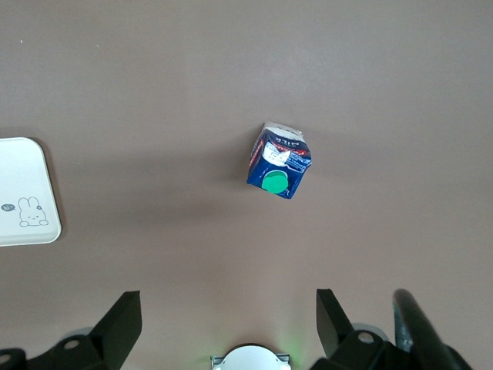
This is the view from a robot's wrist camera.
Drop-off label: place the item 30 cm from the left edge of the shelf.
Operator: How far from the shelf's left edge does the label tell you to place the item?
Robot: The label says to place it 30 cm from the left edge.
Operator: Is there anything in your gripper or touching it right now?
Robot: No, my gripper doesn't appear to be holding or touching any object.
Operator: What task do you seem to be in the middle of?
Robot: I seem to be about to pick up an item from the table, though the photo alone doesn't make the exact task certain.
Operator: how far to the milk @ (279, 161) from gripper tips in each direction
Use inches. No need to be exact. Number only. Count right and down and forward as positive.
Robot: [+2, -3, +9]
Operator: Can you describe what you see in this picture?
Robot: A small blue and white carton with a green circle on it sits on a plain greyish-brown surface, with part of a white item bearing a rabbit drawing at the left edge and black gripper parts along the bottom.
